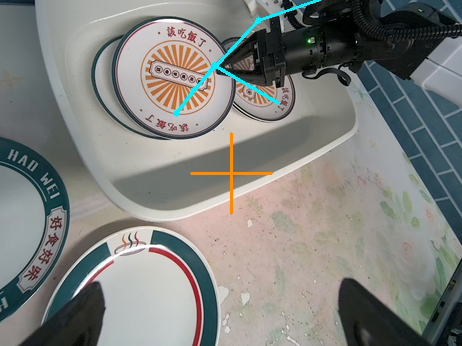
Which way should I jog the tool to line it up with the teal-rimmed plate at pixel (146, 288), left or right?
left

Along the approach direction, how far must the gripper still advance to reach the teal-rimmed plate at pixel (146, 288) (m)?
roughly 0.124 m

